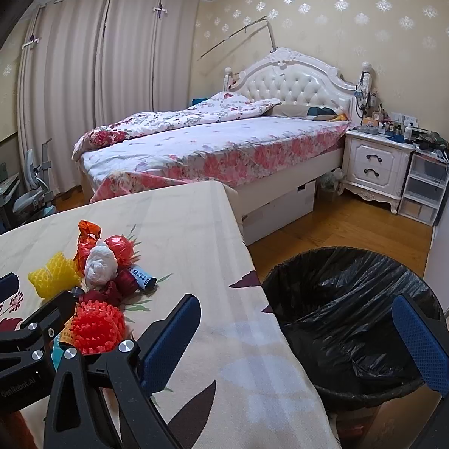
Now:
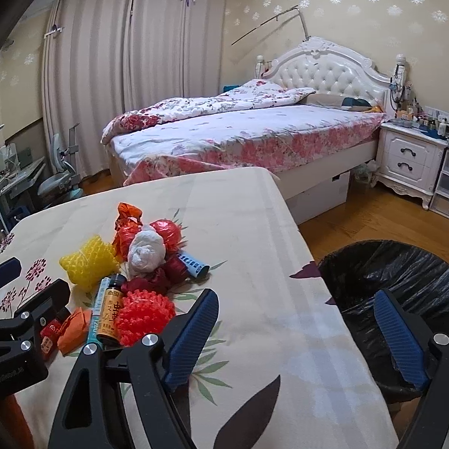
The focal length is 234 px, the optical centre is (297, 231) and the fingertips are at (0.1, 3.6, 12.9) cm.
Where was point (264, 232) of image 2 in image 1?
[211, 245]
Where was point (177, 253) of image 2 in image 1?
[129, 267]
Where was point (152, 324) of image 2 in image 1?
[99, 331]
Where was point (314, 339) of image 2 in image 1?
[249, 347]
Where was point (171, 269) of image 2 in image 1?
[122, 281]
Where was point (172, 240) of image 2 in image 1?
[124, 254]
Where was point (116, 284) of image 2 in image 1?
[75, 296]
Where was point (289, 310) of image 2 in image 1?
[228, 319]
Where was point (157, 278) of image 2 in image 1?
[109, 290]
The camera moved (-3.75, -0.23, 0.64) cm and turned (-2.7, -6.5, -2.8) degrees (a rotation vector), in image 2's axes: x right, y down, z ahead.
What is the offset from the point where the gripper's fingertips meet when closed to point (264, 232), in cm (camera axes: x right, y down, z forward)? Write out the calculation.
Same point in image 1: (211, 245)
Lens distortion: too large to triangulate
Estimated depth ~ 28.8 cm
Right of the camera = (x - centre x) * depth / focal length = (264 - 297) * 28.8 / 234 = -4.1 cm
Down from the camera = (y - centre y) * depth / focal length = (232 - 231) * 28.8 / 234 = 0.1 cm
Offset = (right, down, depth) - fingertips = (-4.1, 0.1, 28.8) - (0.1, 3.6, 12.9) = (-4.2, -3.5, 15.9) cm
Is that point where the fingertips would close? no
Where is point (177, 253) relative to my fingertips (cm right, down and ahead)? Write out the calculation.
Same point in image 1: (129, 267)
Lens distortion: too large to triangulate
Estimated depth ~ 24.2 cm
Right of the camera ~ -13.7 cm
Down from the camera ~ 2.6 cm
Offset = (right, down, depth) - fingertips = (-13.7, 2.6, 24.2) - (0.1, 3.6, 12.9) = (-13.8, -1.0, 11.3) cm
Is that point where the fingertips would close? no
